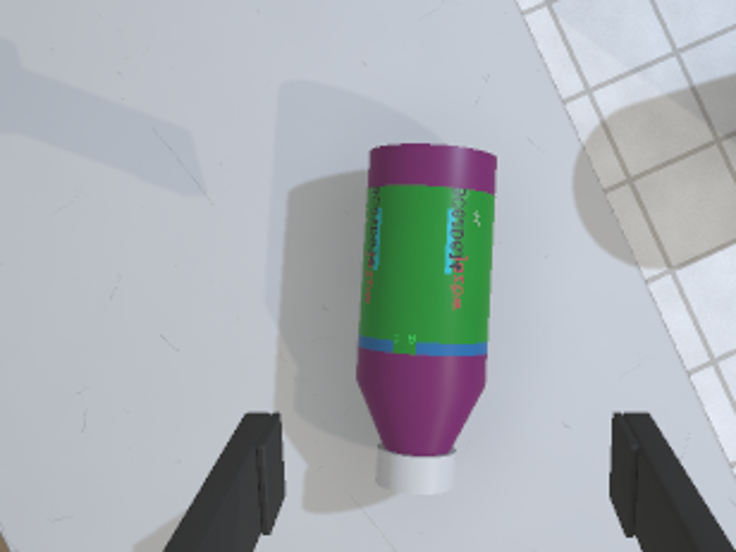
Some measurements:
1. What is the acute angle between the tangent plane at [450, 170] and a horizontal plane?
13 degrees
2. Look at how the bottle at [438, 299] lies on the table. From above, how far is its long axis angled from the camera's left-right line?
87 degrees
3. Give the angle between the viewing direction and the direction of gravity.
2 degrees
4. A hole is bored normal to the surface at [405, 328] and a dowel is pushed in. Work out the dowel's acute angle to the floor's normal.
18 degrees
